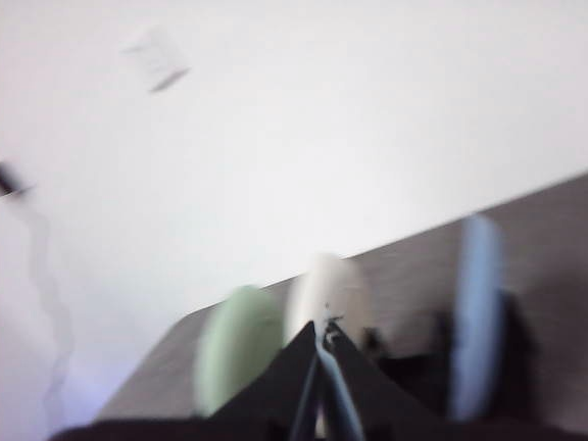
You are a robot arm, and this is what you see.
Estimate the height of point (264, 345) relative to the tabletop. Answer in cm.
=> 11.0 cm
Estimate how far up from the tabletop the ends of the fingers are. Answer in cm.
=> 30.3 cm
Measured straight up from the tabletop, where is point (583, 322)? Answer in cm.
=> 0.0 cm
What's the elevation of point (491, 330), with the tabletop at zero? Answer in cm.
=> 11.6 cm
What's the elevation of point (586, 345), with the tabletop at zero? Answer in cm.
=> 0.0 cm
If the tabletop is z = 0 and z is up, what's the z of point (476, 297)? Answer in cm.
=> 15.4 cm
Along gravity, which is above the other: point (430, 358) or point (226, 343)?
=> point (226, 343)
